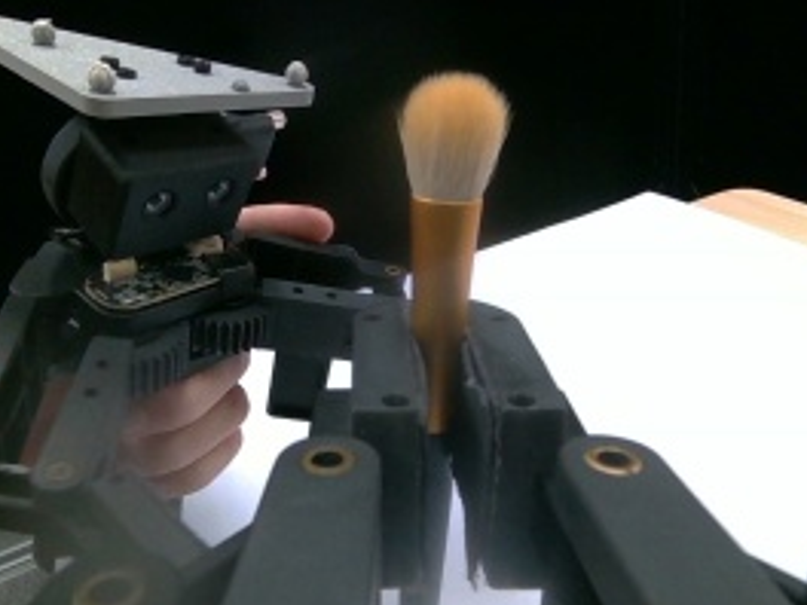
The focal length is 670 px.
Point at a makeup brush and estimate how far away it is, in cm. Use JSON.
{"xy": [456, 108], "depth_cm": 8.0}
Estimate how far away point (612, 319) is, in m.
0.421
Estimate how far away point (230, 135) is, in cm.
17.7
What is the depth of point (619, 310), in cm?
43.0
